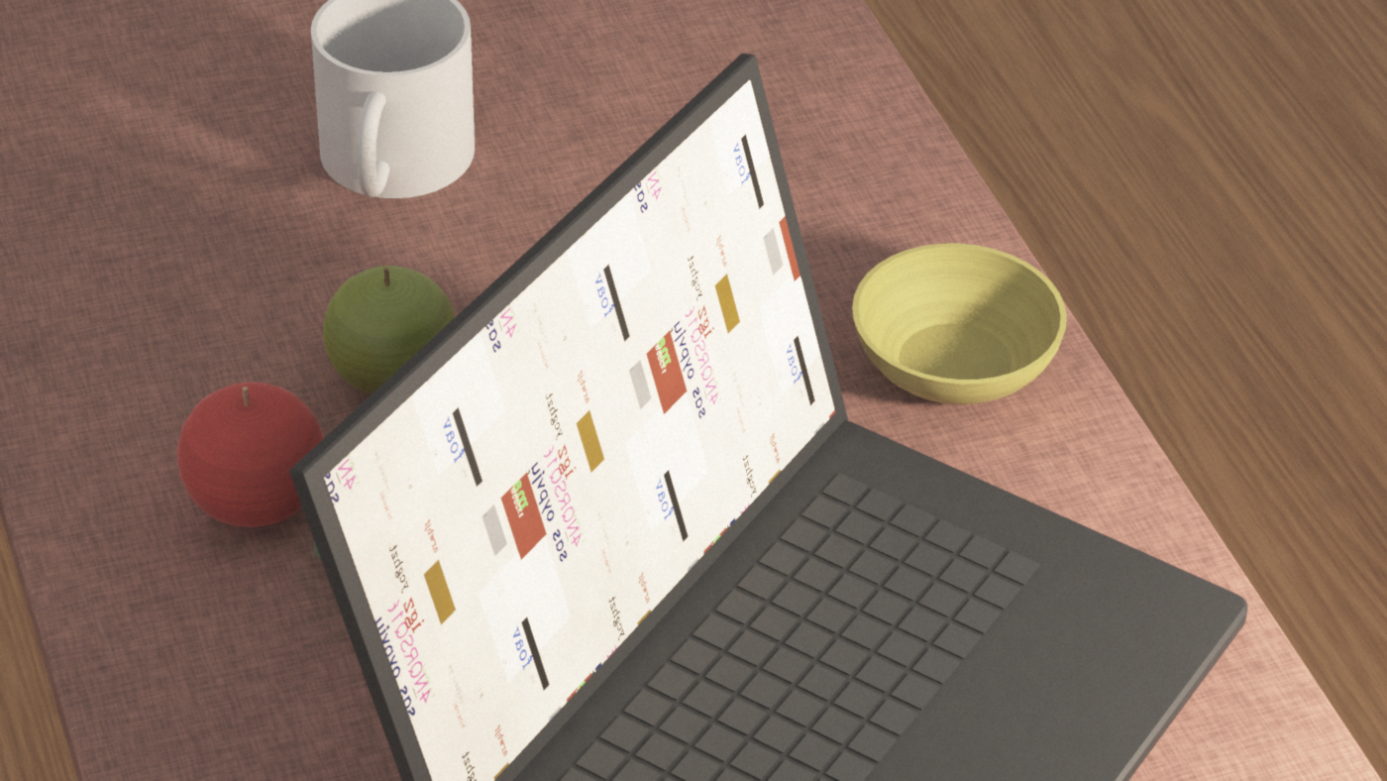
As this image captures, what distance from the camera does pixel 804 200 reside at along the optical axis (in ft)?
5.969

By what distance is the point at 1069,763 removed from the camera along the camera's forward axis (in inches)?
59.46

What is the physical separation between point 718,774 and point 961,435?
26.5 cm

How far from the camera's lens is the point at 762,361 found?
63.29 inches

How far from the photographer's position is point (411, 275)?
5.509ft

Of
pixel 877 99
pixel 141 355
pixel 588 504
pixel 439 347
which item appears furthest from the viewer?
pixel 877 99

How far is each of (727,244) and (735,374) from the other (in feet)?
0.209

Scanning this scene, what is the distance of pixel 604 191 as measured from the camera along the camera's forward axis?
149.1cm

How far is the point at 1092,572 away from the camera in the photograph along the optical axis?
5.246 feet

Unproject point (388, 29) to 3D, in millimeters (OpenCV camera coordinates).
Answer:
(-165, -196, 1839)

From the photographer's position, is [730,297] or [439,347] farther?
[730,297]

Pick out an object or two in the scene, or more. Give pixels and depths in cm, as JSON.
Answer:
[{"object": "laptop", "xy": [716, 528], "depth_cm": 159.7}, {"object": "bowl", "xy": [958, 322], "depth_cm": 174.1}]

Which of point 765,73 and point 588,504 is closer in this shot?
point 588,504

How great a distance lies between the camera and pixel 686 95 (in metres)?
1.886

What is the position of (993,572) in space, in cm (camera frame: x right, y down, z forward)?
(14.1, 8.6, 159.8)

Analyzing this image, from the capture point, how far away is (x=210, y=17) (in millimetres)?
1933

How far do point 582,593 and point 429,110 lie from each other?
0.367 m

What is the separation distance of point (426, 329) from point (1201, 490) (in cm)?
128.3
